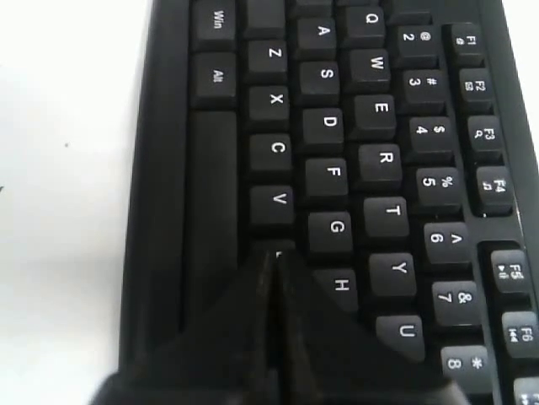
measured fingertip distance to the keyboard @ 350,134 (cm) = 6.6
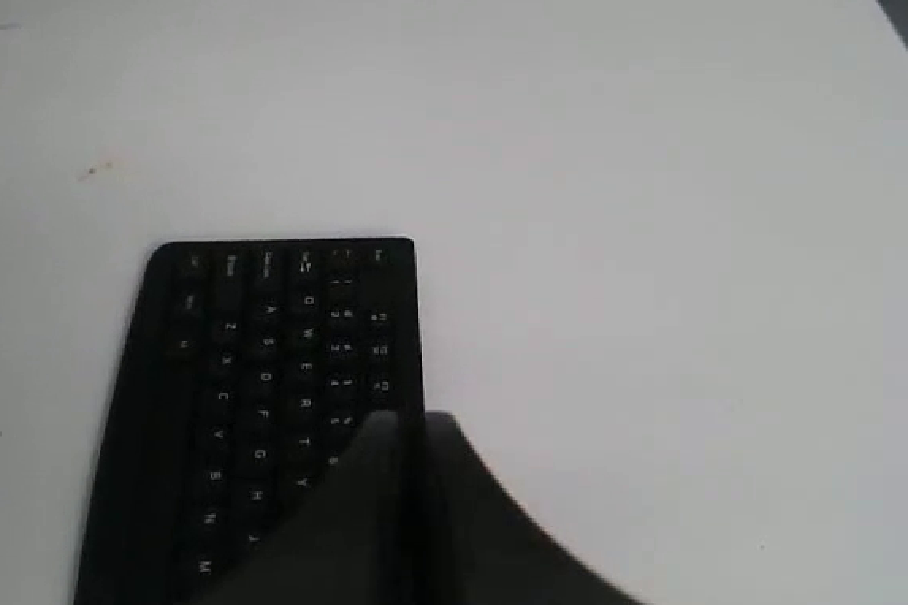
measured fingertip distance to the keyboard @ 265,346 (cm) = 26.7
